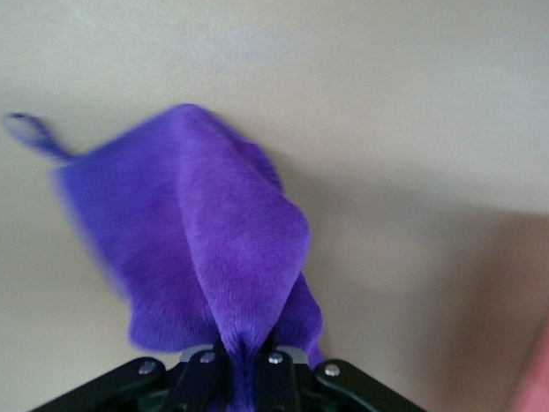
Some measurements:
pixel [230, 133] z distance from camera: 19.3 centimeters
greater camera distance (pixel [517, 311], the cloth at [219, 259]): pixel [517, 311]
